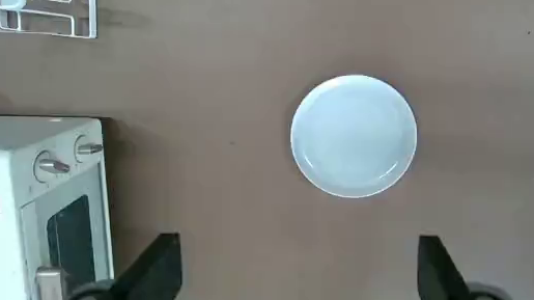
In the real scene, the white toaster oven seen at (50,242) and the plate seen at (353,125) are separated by 41.1 centimeters, point to point.
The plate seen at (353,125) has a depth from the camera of 59.5 centimeters.
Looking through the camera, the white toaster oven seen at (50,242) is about 47.4 centimeters away.
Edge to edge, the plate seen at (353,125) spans 18.4 centimeters.
